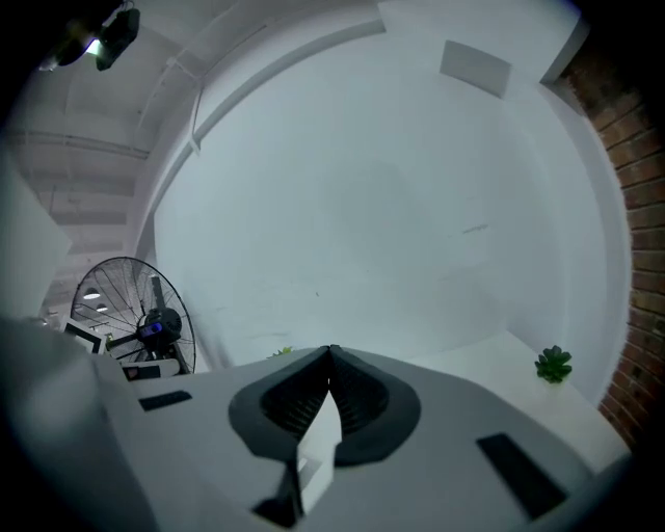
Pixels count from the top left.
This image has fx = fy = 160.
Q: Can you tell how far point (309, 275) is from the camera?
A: 18.2 in
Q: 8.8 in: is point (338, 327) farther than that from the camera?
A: Yes
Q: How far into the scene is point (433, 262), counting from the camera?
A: 13.7 in
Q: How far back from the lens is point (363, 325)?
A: 16.5 in
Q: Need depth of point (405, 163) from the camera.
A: 13.6 in
